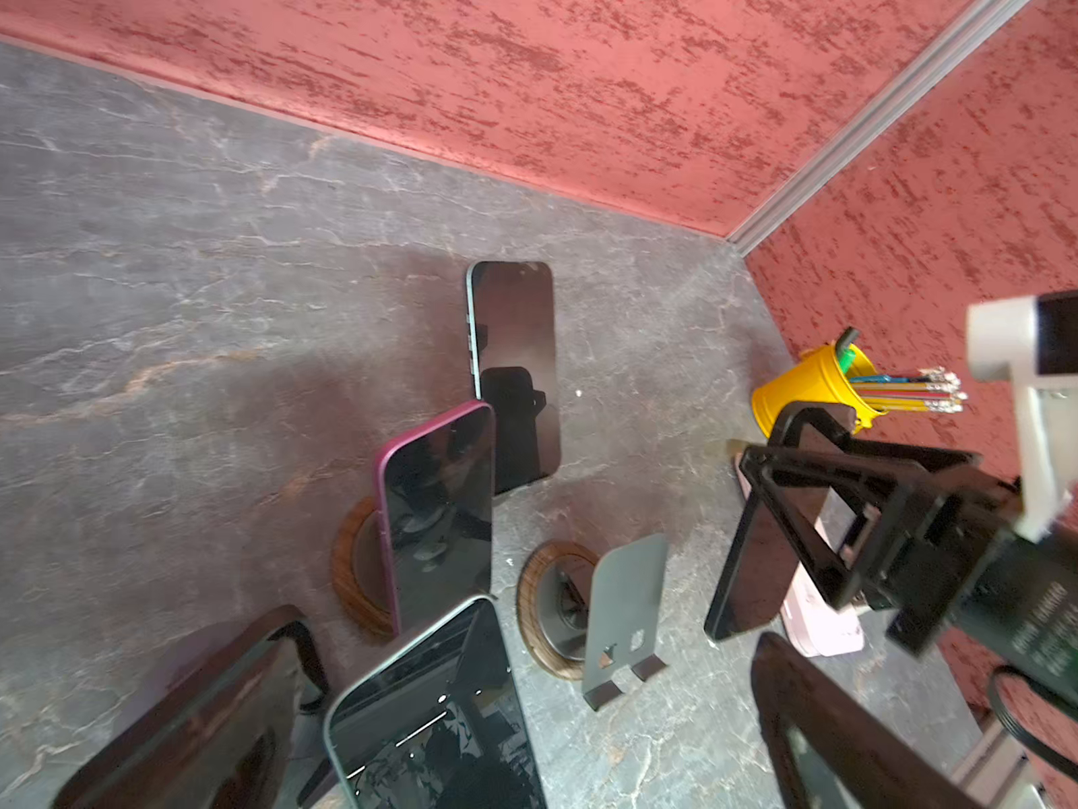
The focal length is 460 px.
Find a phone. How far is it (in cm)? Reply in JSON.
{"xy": [511, 288], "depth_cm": 30.3}
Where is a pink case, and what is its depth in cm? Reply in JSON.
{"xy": [466, 408], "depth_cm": 23.1}
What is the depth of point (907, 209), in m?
0.645
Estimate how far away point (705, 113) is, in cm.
59.7
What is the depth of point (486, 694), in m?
0.188
